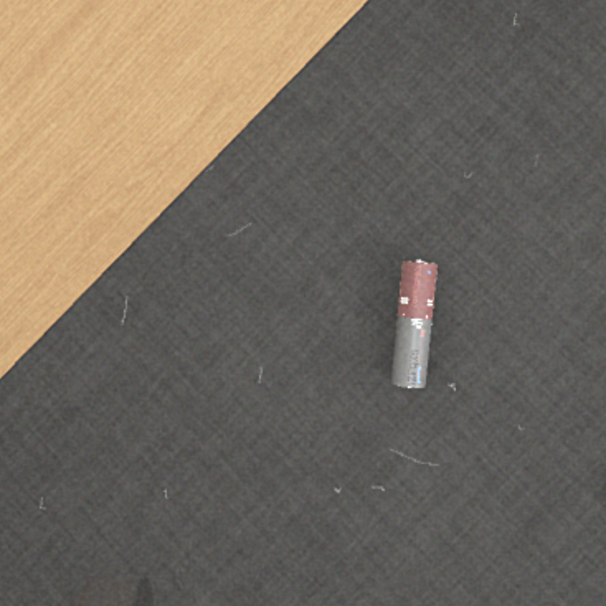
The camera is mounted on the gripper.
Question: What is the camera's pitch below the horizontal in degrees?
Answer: roughly 82°

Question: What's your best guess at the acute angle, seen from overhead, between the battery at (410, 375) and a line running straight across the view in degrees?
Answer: roughly 84°

